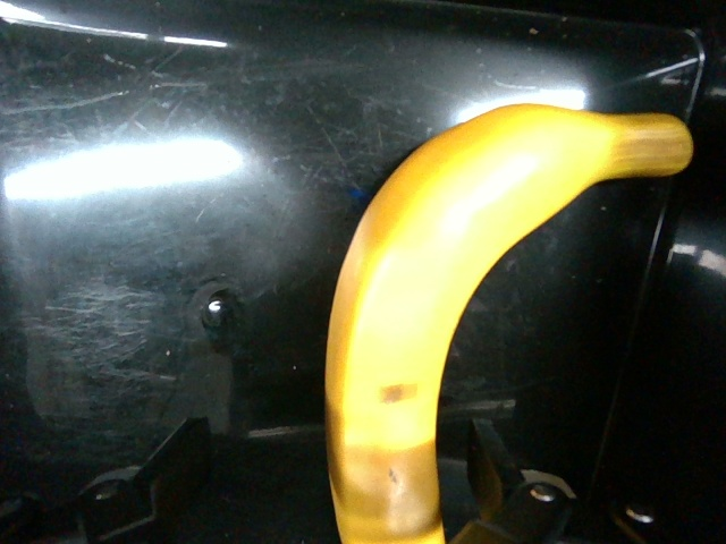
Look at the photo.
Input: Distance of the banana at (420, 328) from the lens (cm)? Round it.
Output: 12cm
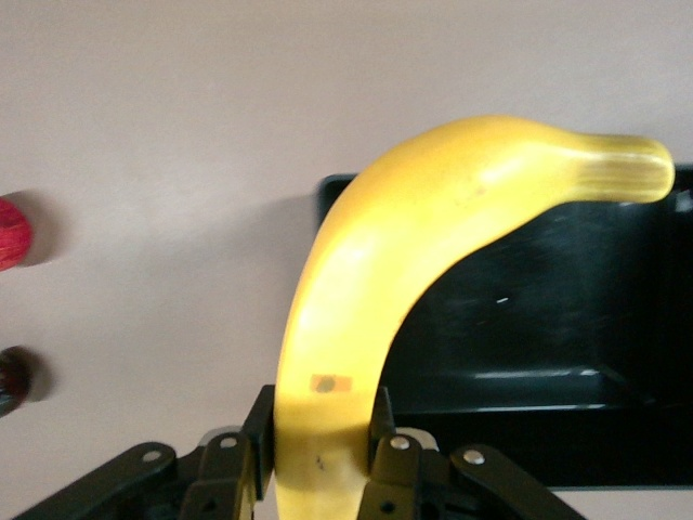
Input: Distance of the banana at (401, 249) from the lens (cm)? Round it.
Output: 12cm
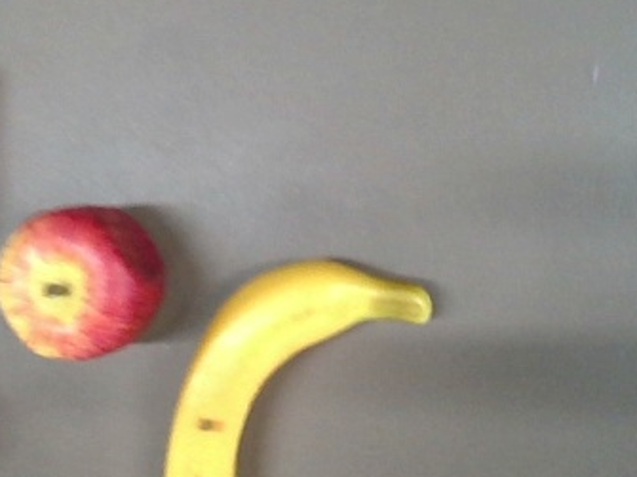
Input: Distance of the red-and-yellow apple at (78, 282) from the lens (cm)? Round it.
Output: 30cm
